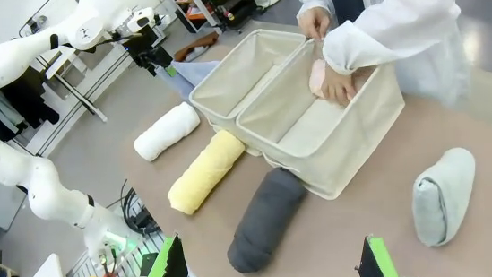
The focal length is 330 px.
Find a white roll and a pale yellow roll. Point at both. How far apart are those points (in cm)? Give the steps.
White roll: at (179, 121), depth ≈ 92.3 cm
Pale yellow roll: at (215, 160), depth ≈ 74.3 cm
Offset across the image ≈ 16.7 cm
Depth offset = 92.3 - 74.3 = 18.0 cm
Distance = sqrt(offset across the image^2 + depth offset^2) = sqrt(16.7^2 + 18.0^2) = 24.6 cm
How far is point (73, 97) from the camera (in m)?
3.91
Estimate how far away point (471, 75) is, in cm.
158.7
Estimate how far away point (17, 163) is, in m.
0.73
